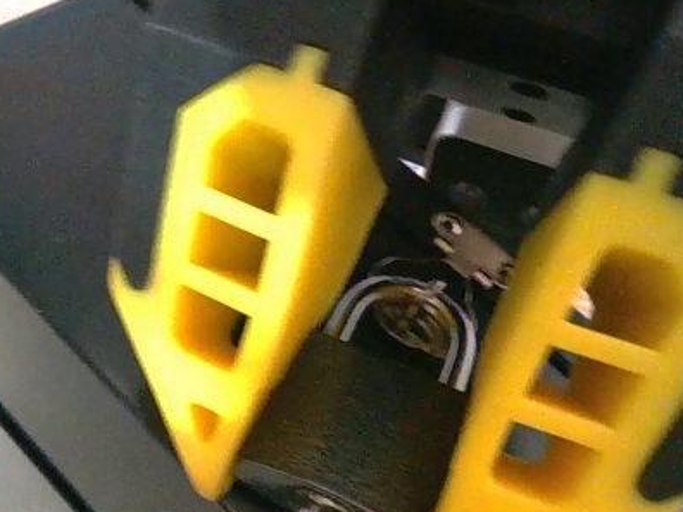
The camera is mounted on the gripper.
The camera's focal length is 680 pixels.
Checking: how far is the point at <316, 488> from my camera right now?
0.090 m.
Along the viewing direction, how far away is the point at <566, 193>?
Roughly 0.077 m.
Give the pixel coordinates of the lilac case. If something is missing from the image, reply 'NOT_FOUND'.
NOT_FOUND
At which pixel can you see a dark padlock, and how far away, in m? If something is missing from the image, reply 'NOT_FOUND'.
<364, 416>, 0.095 m
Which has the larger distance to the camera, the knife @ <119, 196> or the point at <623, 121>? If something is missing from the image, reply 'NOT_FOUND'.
NOT_FOUND
